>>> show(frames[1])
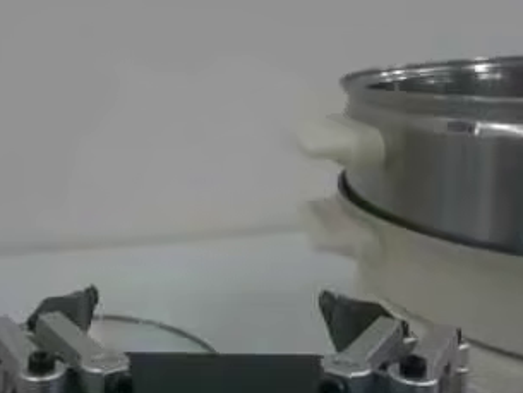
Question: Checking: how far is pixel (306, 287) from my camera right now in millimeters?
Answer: about 595 mm

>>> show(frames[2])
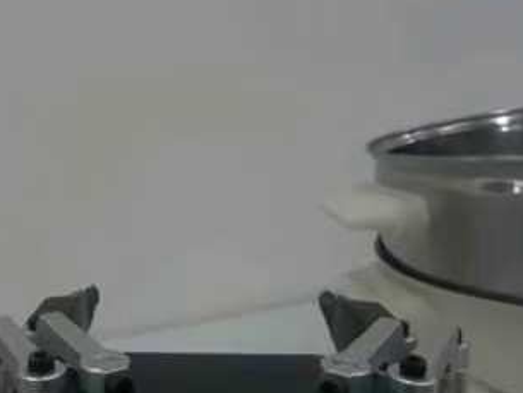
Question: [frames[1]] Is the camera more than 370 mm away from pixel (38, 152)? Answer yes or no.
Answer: yes

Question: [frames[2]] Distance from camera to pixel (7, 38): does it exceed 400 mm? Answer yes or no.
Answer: yes

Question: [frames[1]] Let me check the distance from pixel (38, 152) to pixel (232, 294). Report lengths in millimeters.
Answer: about 299 mm

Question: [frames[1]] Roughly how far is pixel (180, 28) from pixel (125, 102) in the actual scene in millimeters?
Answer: about 109 mm

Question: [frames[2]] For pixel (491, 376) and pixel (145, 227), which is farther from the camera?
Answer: pixel (145, 227)

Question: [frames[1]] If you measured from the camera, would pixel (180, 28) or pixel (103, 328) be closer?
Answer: pixel (103, 328)

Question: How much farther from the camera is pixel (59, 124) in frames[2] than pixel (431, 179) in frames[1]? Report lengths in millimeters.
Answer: 329 mm

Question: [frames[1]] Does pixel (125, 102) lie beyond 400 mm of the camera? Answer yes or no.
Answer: yes

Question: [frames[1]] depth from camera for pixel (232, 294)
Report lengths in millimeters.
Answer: about 585 mm

